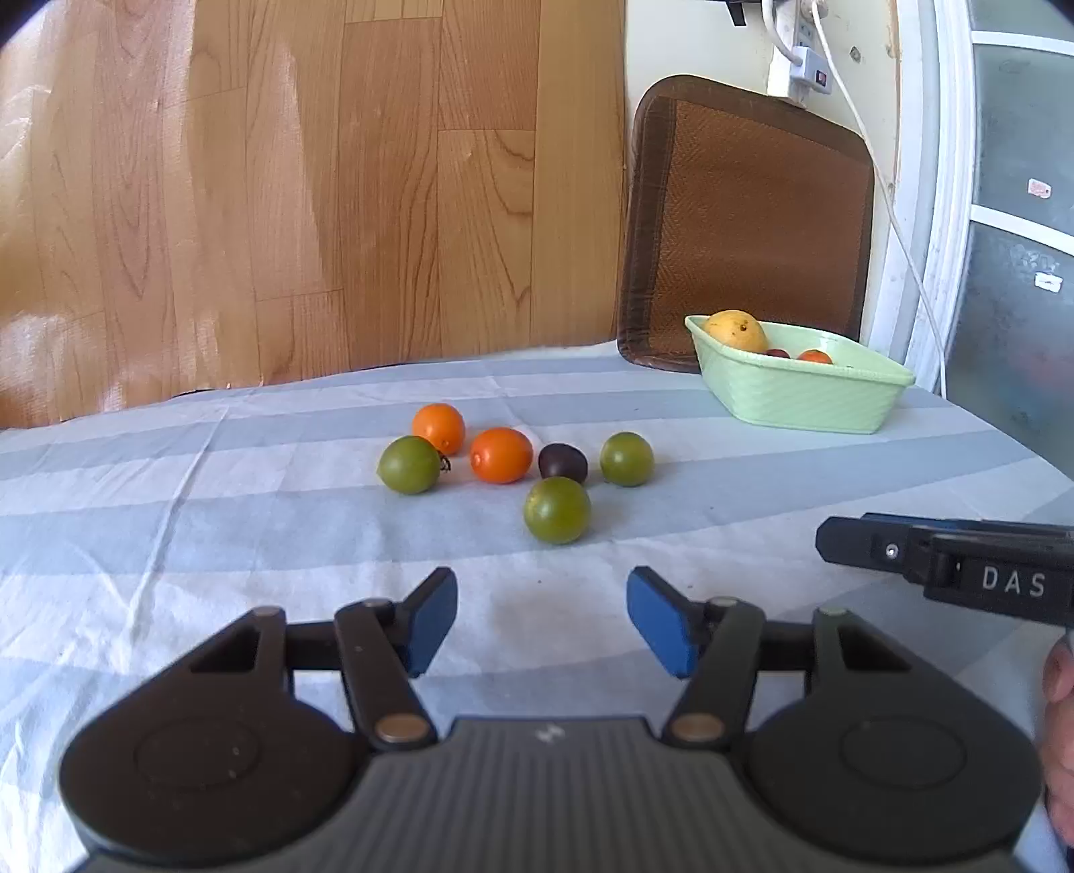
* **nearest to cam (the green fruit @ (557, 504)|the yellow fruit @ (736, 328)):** the green fruit
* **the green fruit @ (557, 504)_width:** 2.8 centimeters
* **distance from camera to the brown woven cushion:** 46.1 centimeters
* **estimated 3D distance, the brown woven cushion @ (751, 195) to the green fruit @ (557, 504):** 45.5 centimeters
